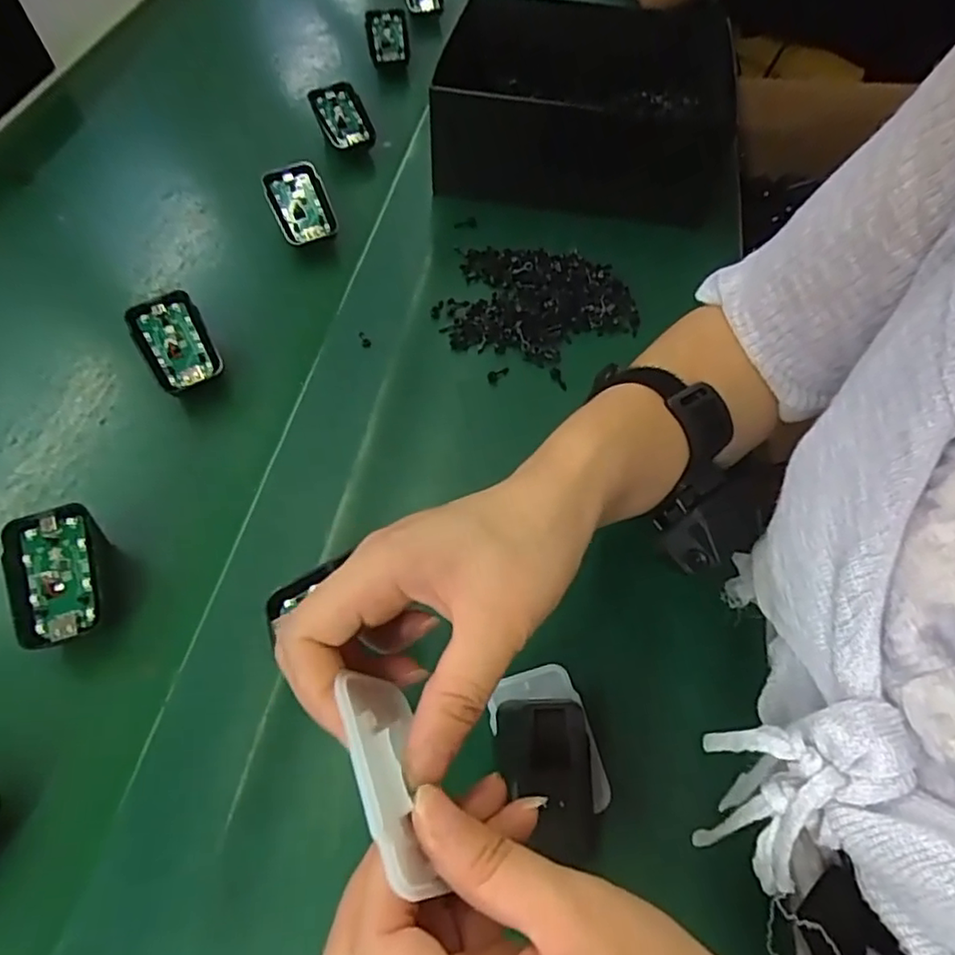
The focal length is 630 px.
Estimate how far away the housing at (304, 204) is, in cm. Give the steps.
Edges: (286, 167), (313, 243)
Physical span ≈ 6.6 cm
Span in the image = √((313 - 286)² + (243 - 167)²) = 81 px
Distance = focal length · physical span / span in the image = 630 · 6.6 / 81 = 51.3 cm
